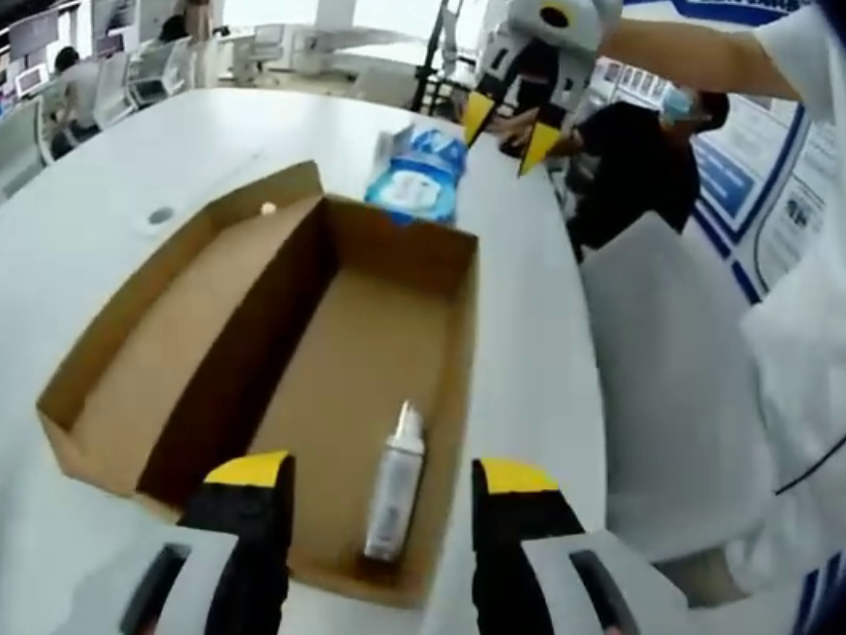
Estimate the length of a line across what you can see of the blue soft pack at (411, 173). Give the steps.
Actual size ≈ 11.5 cm
Edges: (382, 167), (456, 183)
Size in the image = √((456 - 382)² + (183 - 167)²) = 76 px
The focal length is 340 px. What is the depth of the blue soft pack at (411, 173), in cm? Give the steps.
Distance = focal length × actual size / size in the image = 340 × 11.5 / 76 = 51.4 cm
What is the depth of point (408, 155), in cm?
52.1
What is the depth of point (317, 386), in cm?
27.4
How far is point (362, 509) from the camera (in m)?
0.209
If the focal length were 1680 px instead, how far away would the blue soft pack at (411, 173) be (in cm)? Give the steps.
Distance = focal length × actual size / size in the image = 1680 × 11.5 / 76 = 254.2 cm
